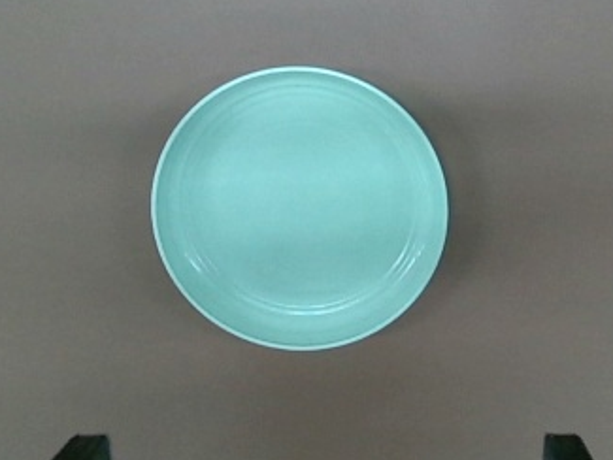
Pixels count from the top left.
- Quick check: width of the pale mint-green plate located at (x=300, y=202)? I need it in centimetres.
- 19.8 cm
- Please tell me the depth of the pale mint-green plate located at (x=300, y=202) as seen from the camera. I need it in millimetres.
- 509 mm
